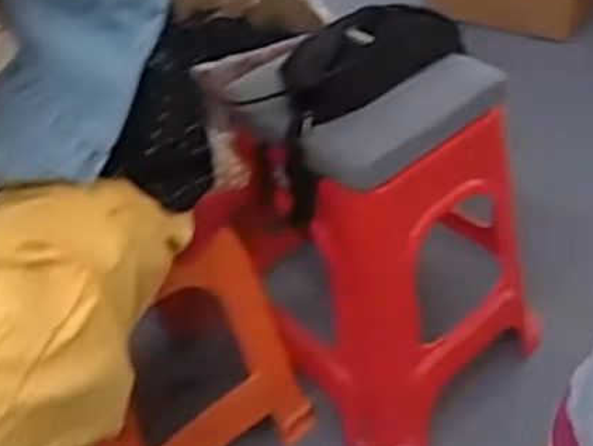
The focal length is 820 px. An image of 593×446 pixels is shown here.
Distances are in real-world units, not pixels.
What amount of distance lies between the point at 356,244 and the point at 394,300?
0.109 metres

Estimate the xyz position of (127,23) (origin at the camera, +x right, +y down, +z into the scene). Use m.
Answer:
(-0.164, -0.194, 0.784)

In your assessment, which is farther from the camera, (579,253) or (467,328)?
(579,253)

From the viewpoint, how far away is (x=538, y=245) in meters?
1.595

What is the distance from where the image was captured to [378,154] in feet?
3.311

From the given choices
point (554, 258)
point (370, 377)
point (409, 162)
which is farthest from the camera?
point (554, 258)

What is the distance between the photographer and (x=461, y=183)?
110.5 cm

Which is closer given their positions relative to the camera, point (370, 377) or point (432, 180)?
point (432, 180)

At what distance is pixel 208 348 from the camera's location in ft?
4.996

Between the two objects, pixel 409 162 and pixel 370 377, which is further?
pixel 370 377

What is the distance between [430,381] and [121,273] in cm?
58.5

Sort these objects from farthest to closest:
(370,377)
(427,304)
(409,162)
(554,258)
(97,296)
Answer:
(427,304) > (554,258) > (370,377) > (409,162) > (97,296)

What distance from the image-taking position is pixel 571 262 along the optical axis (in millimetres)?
1598

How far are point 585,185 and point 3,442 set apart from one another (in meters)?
1.287

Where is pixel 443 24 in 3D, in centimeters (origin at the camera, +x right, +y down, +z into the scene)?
(20.5, -27.6, 111.5)

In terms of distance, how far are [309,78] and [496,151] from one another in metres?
0.292

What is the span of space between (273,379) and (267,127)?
14.47 inches

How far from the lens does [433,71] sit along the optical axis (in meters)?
1.083

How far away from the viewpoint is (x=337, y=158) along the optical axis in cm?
101.2

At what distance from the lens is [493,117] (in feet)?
3.473

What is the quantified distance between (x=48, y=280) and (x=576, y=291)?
117.0 cm

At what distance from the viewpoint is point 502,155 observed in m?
1.123

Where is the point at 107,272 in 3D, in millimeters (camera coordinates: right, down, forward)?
(-166, 42, 734)
